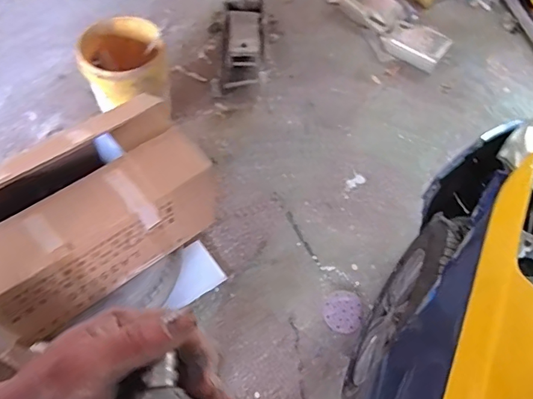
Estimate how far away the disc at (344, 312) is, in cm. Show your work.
Endpoints: (342, 290), (342, 334)
Physical size ≈ 14.7 cm
Apparent size = 334 − 290 = 44 px
Focal length ≈ 460 px
Depth = focal length × physical size ÷ apparent size = 460 × 14.7 ÷ 44 = 153.7 cm
